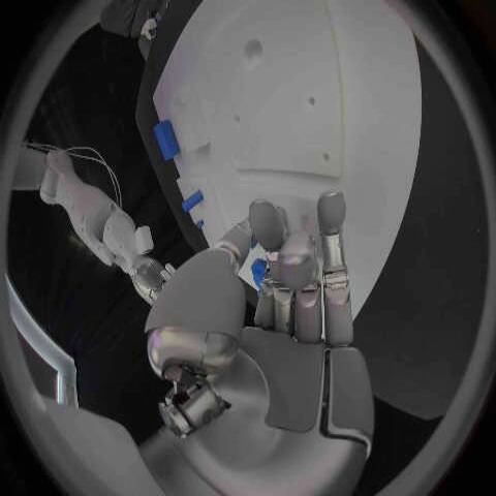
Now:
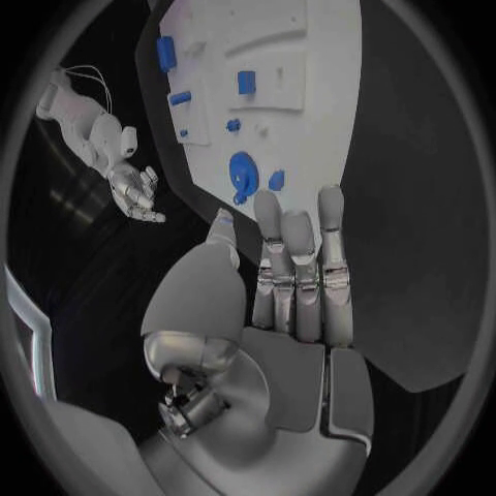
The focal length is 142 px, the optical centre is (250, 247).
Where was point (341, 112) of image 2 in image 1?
[370, 261]
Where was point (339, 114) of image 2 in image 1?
[368, 263]
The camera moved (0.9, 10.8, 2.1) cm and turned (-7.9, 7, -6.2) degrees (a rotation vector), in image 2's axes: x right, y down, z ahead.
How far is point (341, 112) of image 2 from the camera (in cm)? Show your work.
Same point in image 1: (370, 261)
Lens distortion: too large to triangulate
Estimated depth ≈ 9.3 cm
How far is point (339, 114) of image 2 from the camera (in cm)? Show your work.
Same point in image 1: (368, 263)
Lens distortion: too large to triangulate
Estimated depth ≈ 9.5 cm
